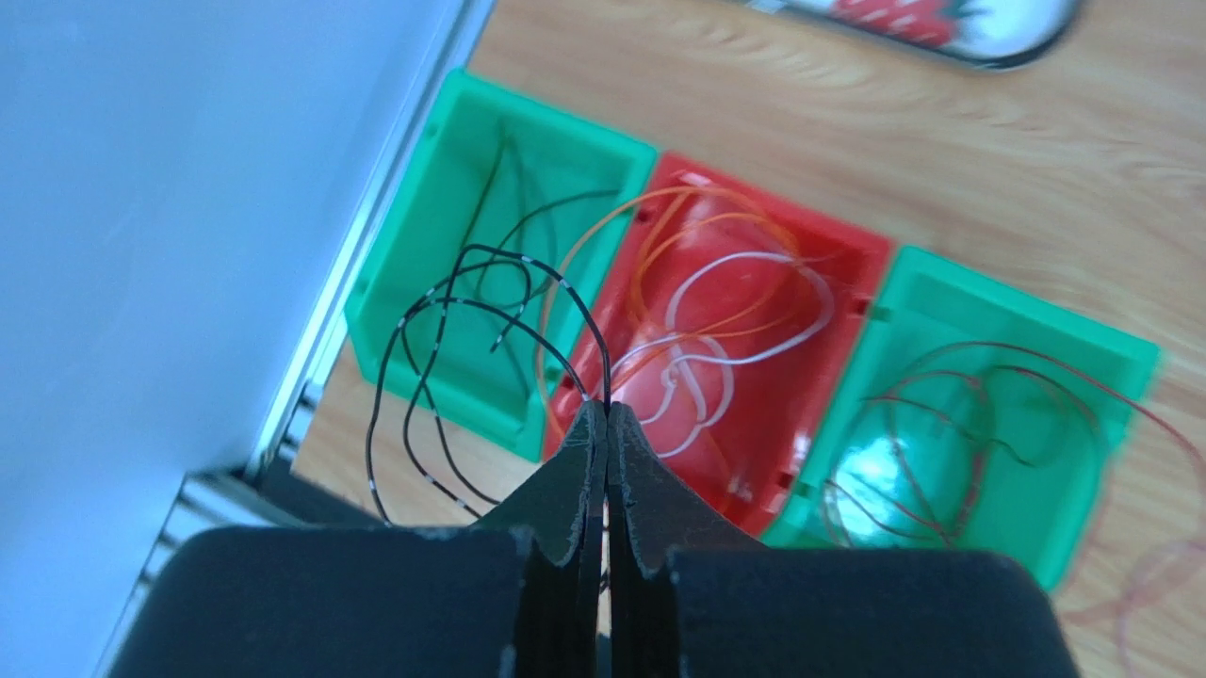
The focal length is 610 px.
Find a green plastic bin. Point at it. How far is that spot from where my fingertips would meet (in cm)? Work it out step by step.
Where the fingertips would meet: pixel (608, 423), depth: about 14.9 cm
Green plastic bin: pixel (944, 304), depth: about 30.9 cm
Forward = object depth - fingertip depth = 30.9 - 14.9 = 16.0 cm
Right of the fingertips: about 17.0 cm
Down from the fingertips: about -3.9 cm
Total distance = sqrt(forward^2 + right^2 + down^2) = sqrt(16.0^2 + 17.0^2 + (-3.9)^2) = 23.7 cm
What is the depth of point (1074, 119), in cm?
34.7
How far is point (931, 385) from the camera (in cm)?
34.8
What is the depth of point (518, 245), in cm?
38.7
